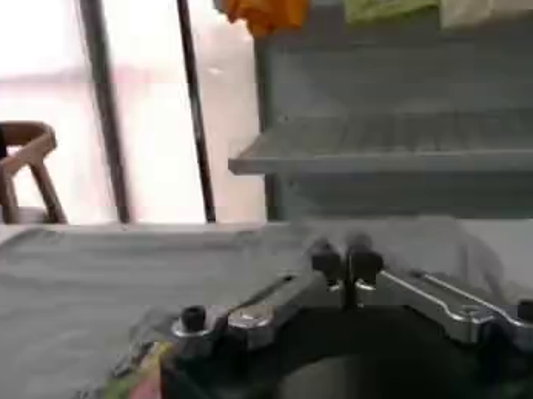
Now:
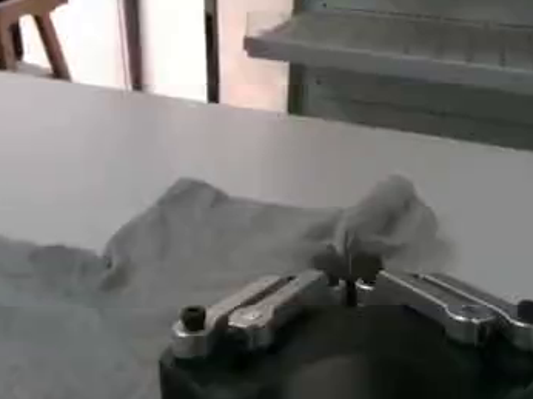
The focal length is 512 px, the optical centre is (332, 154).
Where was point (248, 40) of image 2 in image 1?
[232, 162]
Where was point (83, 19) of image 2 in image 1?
[69, 159]
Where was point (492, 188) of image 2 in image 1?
[426, 249]
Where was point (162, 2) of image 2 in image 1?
[139, 134]
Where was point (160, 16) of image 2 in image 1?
[139, 146]
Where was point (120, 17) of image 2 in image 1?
[102, 152]
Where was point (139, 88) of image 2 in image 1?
[126, 215]
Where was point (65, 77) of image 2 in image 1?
[60, 214]
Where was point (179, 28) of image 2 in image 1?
[157, 154]
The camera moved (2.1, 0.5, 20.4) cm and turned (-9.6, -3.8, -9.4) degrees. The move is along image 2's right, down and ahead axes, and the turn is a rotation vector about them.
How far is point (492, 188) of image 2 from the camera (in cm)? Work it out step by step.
Same point in image 1: (426, 249)
Lens distortion: small
With the camera's turn undone = (426, 249) rotated by (9.6, 3.8, 9.4) degrees = (450, 180)
Parallax in x = 450 - 492 = -42 px
Pixels from centre = 450 - 332 = 118 px
Depth = (focal length · move right - pixels from centre · move ahead) / parallax = (512 · 2.1 - 118 · 20.4) / (-42) = (1075.2 - 2407.2) / (-42) = -1332 / (-42) = 31.7 cm
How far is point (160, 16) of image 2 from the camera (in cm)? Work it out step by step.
Same point in image 1: (139, 146)
Lens distortion: small
With the camera's turn undone = (139, 146) rotated by (9.6, 3.8, 9.4) degrees = (184, 32)
Parallax in x = 184 - 160 = 24 px
Pixels from centre = 184 - 332 = -148 px
Depth = (focal length · move right - pixels from centre · move ahead) / parallax = (512 · 2.1 - (-148) · 20.4) / 24 = (1075.2 - (-3019.2)) / 24 = 4094.4 / 24 = 170.6 cm
